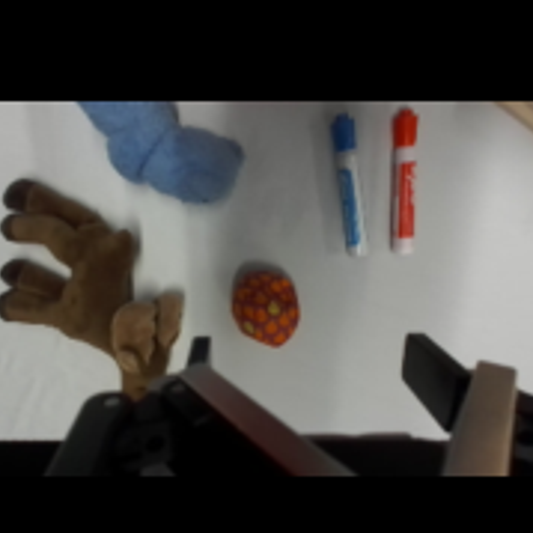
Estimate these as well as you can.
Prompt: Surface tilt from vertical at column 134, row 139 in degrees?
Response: 80

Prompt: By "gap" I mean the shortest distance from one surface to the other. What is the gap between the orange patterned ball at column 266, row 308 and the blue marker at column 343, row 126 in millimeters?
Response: 60

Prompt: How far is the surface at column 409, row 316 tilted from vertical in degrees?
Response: 90

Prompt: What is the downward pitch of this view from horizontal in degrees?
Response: 75

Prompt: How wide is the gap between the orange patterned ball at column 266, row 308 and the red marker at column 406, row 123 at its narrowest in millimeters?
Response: 97

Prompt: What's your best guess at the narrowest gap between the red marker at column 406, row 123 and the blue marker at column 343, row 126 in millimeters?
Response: 25

